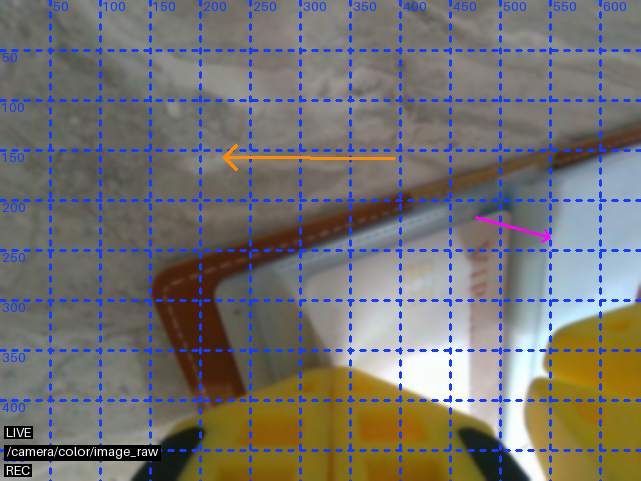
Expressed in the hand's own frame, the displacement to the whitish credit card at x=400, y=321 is 0.7 inches to the right, 0.5 inches up and 0.3 inches forward.
